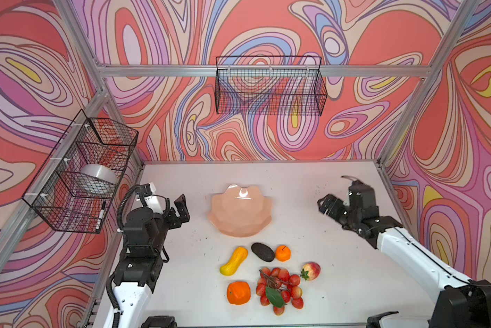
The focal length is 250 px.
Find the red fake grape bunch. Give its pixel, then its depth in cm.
(277, 287), 82.2 cm
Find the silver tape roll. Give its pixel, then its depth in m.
(101, 170), 0.762 m
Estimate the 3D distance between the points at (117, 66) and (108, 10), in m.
0.170
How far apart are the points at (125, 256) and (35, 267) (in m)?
0.306
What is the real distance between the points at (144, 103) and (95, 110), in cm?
20.6
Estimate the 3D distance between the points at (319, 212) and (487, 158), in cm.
48.4
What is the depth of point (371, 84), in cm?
99.6
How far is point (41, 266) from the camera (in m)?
0.685
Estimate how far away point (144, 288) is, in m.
0.504
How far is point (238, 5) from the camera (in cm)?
80.2
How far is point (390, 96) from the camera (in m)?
1.029
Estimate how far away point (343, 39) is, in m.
0.879
